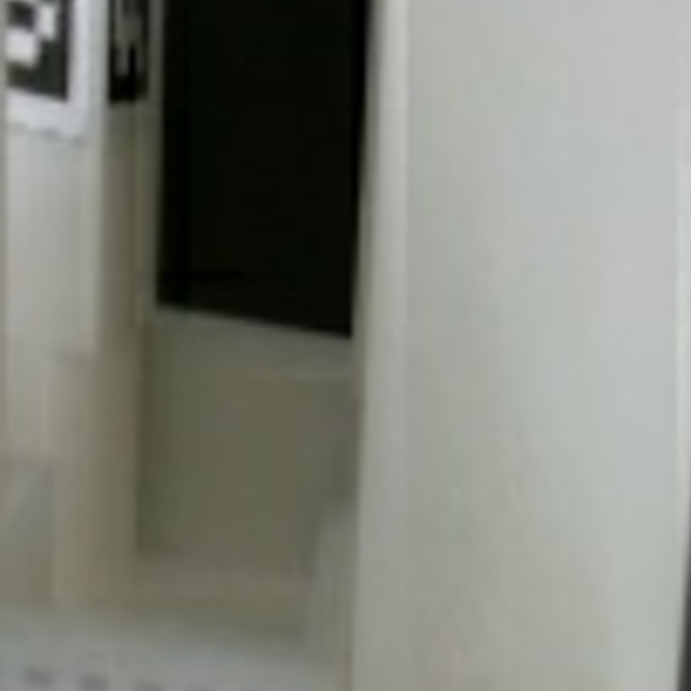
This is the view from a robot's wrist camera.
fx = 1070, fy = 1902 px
Kindly provide the distance between the surface at column 213, row 267 and the surface at column 545, row 572. Measure in millimeters. A rough figure will do. 110 mm.
Which of the two, the surface at column 23, row 531 or the surface at column 57, row 335, is further from the camera? The surface at column 57, row 335.
Is the surface at column 545, row 572 less than 200 mm from the camera? Yes.
Is the surface at column 301, row 132 more than 400 mm from where the picture was taken? No.
From where this photo was taken, how far away is the surface at column 213, row 267, in millimeters? A rough figure will do. 193 mm.
What is the true 3D distance from the surface at column 660, row 423 to the surface at column 57, row 335, in millimeters? A rough figure will do. 102 mm.
What's the depth of the surface at column 23, row 301 in this frame, in millimeters? A rough figure will do. 163 mm.
Work out how far the surface at column 660, row 423 is from the camera's viewpoint. Measure in millimeters. A rough figure will do. 92 mm.
